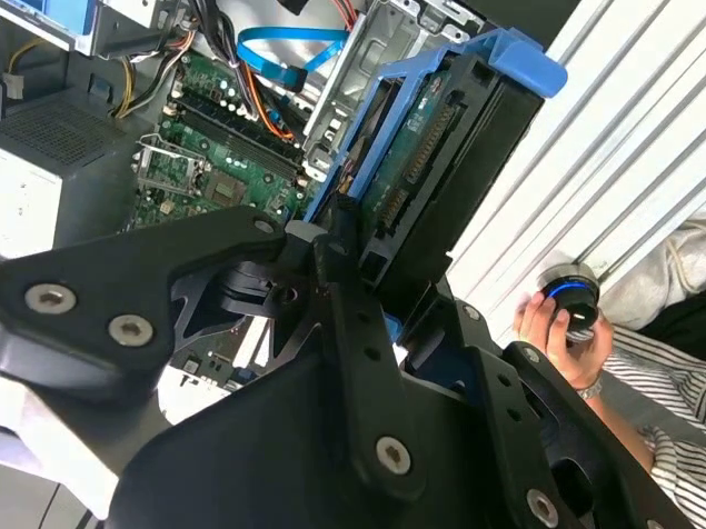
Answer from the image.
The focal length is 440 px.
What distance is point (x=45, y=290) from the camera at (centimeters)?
6.5cm.

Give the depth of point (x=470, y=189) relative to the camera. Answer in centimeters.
11.4cm.

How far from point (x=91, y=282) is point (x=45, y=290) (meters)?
0.007m.

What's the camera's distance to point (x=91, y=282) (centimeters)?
7.1cm.

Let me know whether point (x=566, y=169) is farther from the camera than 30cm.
Yes.

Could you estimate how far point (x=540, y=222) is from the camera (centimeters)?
49.3cm.

